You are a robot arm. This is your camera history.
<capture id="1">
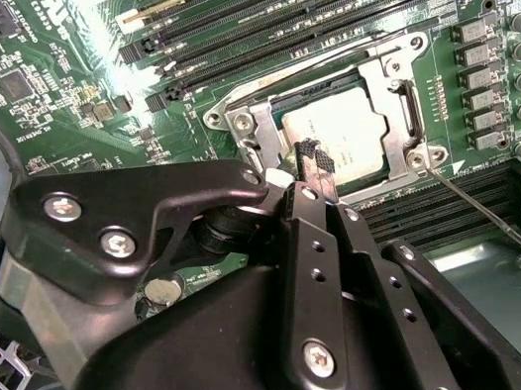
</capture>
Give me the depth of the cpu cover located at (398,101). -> 17 centimetres
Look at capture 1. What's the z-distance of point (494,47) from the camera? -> 16 centimetres
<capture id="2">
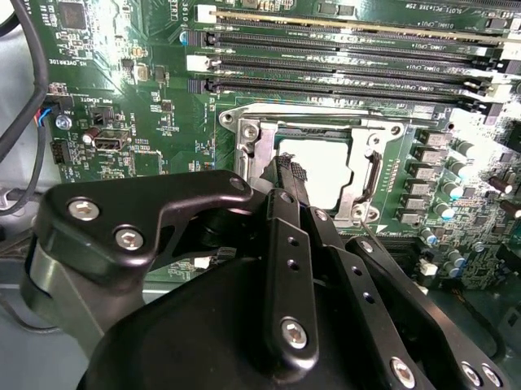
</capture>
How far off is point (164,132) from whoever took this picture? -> 18 centimetres
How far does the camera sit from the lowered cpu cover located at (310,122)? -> 17 centimetres
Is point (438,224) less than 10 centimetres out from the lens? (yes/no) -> no
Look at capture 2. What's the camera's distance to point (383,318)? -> 8 centimetres
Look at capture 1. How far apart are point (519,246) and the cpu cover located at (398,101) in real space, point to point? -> 11 centimetres
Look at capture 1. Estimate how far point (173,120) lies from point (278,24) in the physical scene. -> 6 centimetres
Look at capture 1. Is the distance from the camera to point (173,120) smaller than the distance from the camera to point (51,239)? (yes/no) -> no
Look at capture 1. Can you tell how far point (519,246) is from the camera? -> 21 centimetres
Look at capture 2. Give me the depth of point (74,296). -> 7 centimetres
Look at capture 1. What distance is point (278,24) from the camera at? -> 16 centimetres
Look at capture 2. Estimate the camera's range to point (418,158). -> 19 centimetres
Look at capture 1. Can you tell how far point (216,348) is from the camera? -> 7 centimetres
